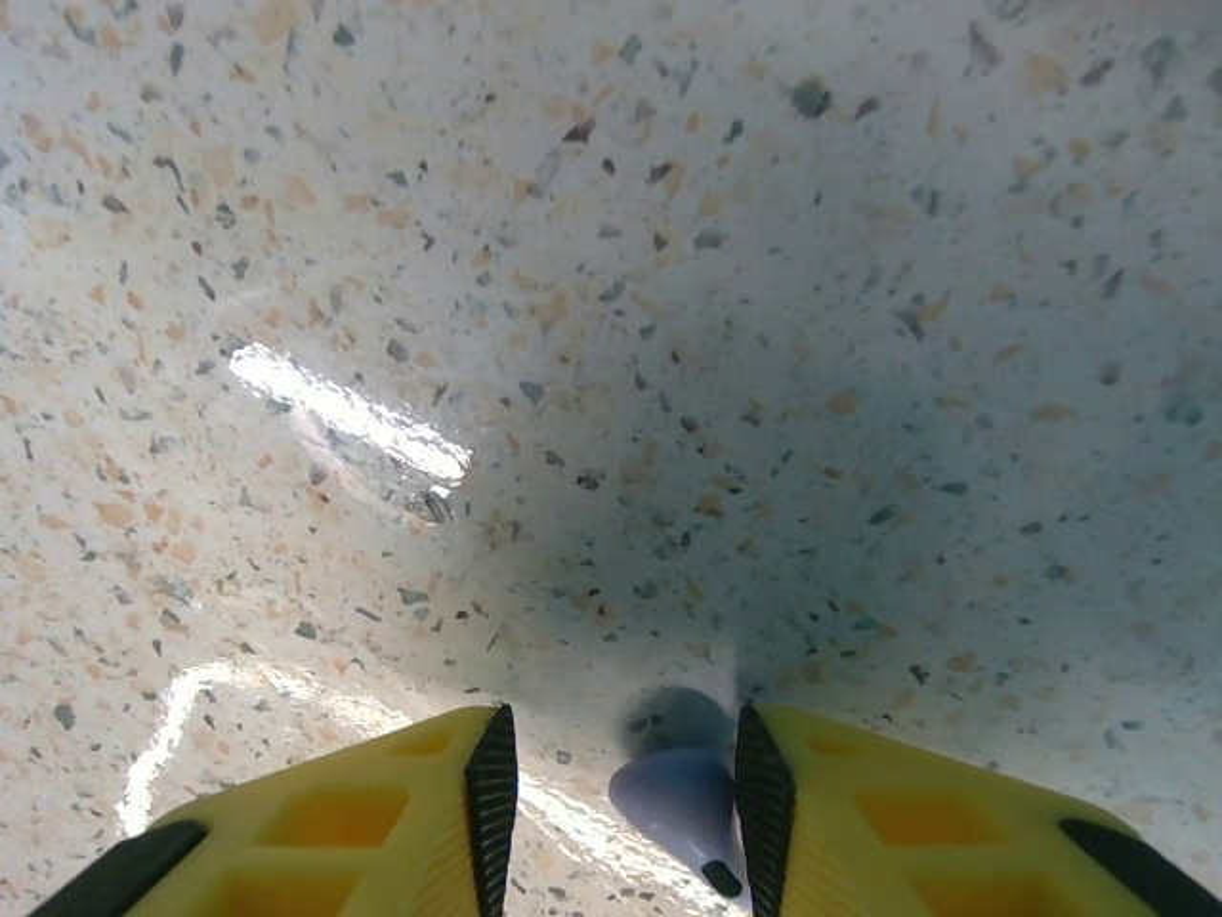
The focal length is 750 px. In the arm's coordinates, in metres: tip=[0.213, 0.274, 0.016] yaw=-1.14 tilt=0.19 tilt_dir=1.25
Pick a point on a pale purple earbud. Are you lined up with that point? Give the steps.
Pale purple earbud: pixel (678, 791)
Going straight down, the gripper lands at: (632, 706)
Error right in the image ≈ 0.008 m
Error up in the image ≈ -0.005 m
Image right, in the arm's axes = (cos(yaw), sin(yaw)) = (cos(-1.14), sin(-1.14)) = (0.418, -0.909)
Image up, in the arm's axes = (-sin(yaw), cos(yaw)) = (0.909, 0.418)
Move = error right * image right + error up * image up = 0.008 * (0.418, -0.909) + (-0.005) * (0.909, 0.418) = (-0.001, -0.009) m
Goal = tip + move = (0.213, 0.274) + (-0.001, -0.009) = (0.212, 0.265) m
Length of the move = sqrt((-0.001)^2 + (-0.009)^2) = 0.009 m
Lined up (within 0.02 m)? 0.009 < 0.02, so yes
